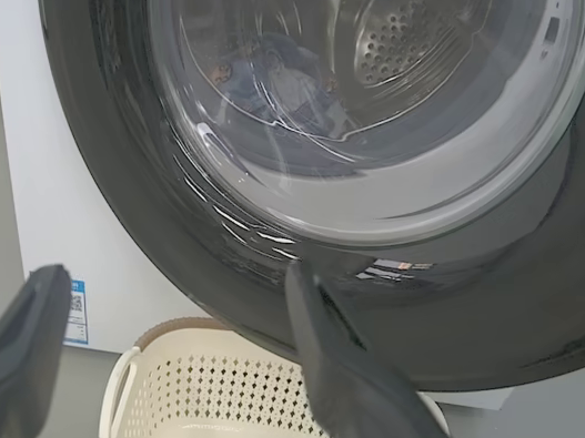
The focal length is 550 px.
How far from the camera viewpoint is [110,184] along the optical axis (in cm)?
45.3

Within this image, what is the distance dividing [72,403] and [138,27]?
42.7 centimetres

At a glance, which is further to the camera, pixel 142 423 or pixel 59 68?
pixel 142 423

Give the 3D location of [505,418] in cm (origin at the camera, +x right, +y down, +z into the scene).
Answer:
(23.9, 22.9, 69.0)

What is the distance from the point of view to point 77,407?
1.953 ft

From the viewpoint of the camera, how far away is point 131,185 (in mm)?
455

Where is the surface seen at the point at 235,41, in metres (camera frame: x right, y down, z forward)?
(-0.048, -0.148, 0.447)

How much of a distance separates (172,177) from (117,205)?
5.5 cm

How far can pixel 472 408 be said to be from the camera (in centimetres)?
69.1

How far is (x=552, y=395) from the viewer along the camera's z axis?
0.73 meters

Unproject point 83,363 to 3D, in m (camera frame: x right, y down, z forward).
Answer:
(-0.254, 0.178, 0.642)

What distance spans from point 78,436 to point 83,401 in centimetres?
4.2

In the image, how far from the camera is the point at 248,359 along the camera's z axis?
582 mm

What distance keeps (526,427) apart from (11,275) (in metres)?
0.68

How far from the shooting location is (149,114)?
43.9 centimetres

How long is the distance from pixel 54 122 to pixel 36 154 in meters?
0.04

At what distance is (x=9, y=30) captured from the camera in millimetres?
407

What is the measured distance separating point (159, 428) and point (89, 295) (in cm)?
16.1

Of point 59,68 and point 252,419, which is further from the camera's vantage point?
point 252,419

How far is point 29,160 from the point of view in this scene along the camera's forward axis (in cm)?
47.8
